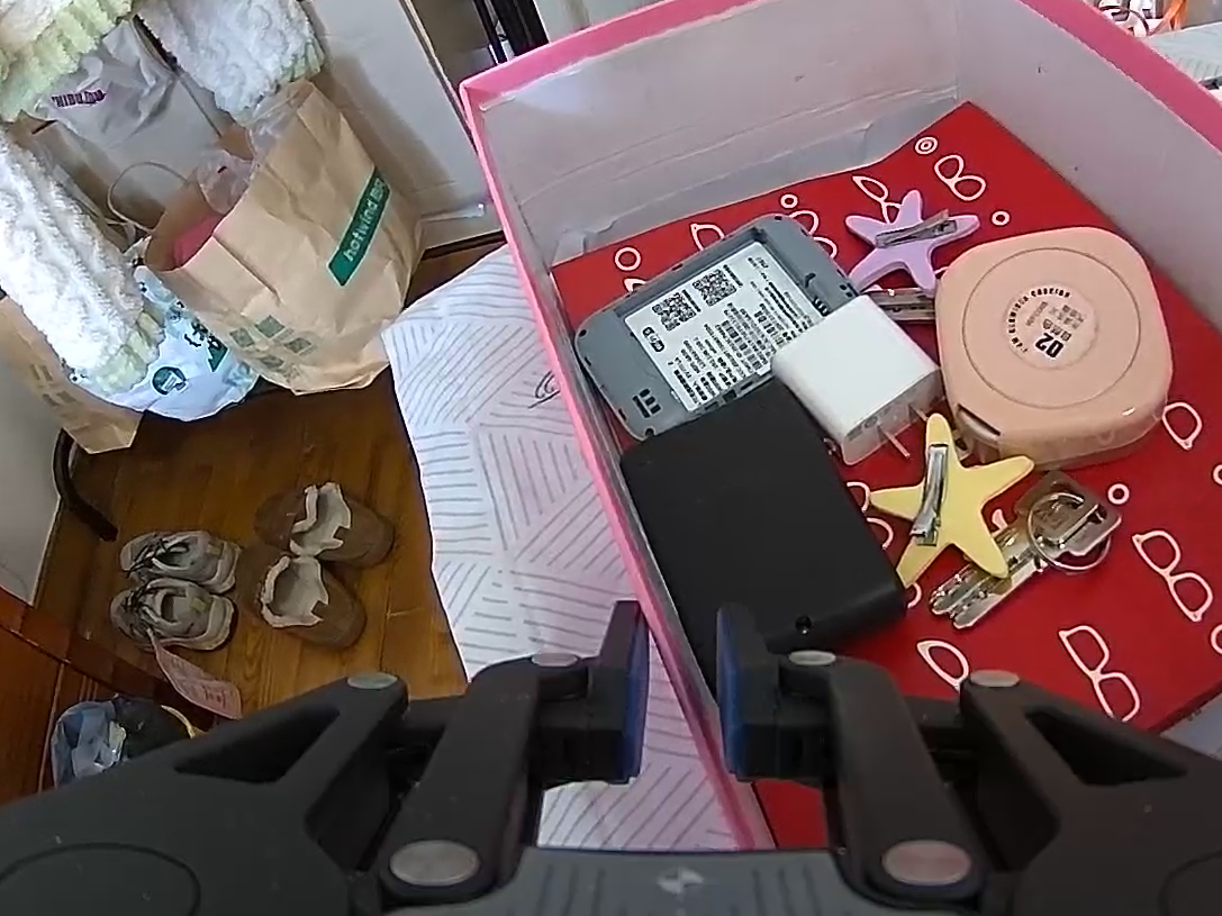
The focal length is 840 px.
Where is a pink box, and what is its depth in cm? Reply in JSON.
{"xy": [768, 79], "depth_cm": 30.4}
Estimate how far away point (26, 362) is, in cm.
97.5
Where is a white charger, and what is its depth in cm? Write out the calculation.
Location: (856, 373)
Endpoints: (813, 414), (909, 336)
Size in pixels = sqrt((909 - 813)^2 + (414 - 336)^2) = 124 px
Actual size ≈ 4.1 cm
Distance from the camera = focal length * actual size / size in pixels = 840 * 4.1 / 124 = 27.8 cm
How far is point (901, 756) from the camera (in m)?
0.077
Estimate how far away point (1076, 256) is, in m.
0.240
